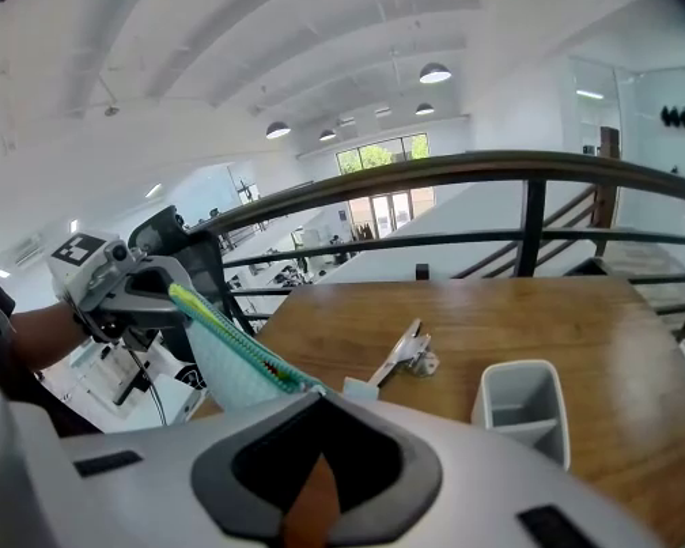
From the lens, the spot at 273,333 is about 48.6 cm away.
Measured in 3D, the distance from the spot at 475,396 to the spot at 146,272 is 45.4 cm.
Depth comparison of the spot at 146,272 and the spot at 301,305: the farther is the spot at 301,305.
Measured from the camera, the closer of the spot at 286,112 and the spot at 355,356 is the spot at 355,356.
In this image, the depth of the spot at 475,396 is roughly 24.5 cm.
